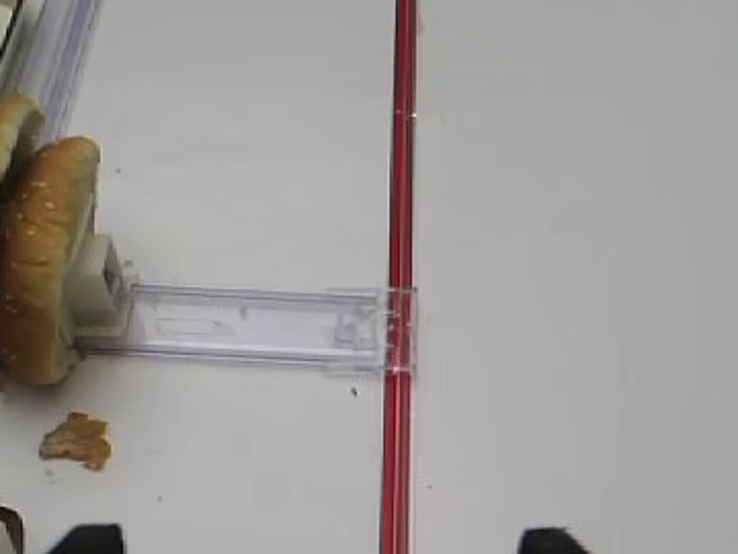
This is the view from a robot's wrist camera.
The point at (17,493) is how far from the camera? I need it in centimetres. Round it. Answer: About 35 cm.
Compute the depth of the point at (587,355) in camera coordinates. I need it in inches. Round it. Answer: That's 16 in.
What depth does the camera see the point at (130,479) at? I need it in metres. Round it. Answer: The camera is 0.36 m from the point at (130,479).
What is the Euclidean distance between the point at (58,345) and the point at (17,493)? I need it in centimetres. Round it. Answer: 6 cm or so.
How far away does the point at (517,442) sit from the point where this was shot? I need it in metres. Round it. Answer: Looks like 0.37 m.
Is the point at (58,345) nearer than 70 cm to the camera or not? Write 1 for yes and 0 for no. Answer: 1
